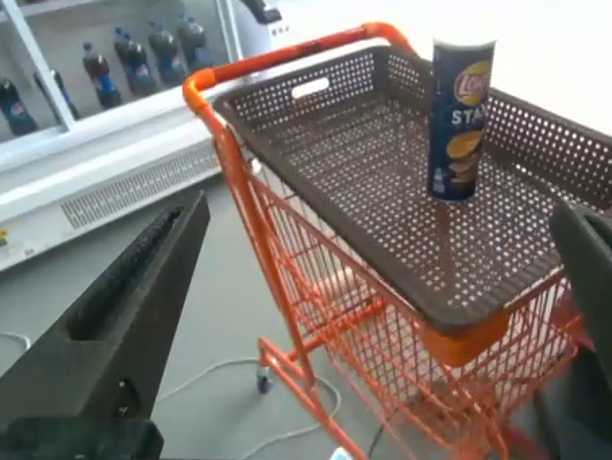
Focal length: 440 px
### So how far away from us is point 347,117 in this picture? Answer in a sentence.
Looking through the camera, point 347,117 is about 58.0 cm away.

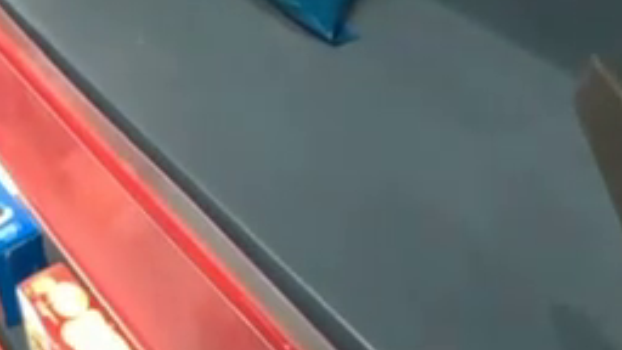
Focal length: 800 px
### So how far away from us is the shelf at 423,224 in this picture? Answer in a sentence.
Looking through the camera, the shelf at 423,224 is about 20.1 cm away.

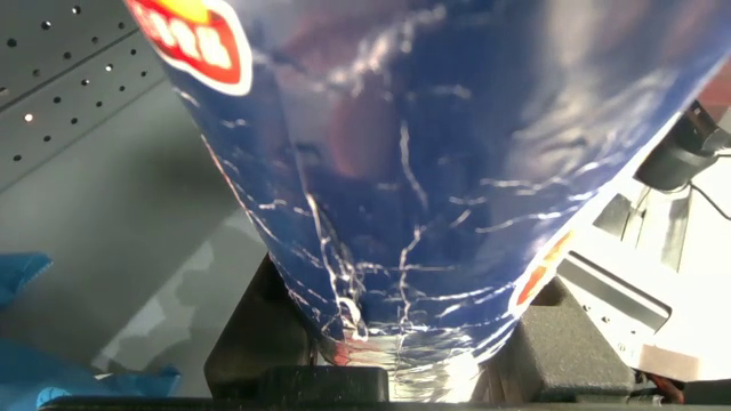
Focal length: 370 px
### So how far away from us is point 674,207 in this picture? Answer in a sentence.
Looking through the camera, point 674,207 is about 38.3 cm away.

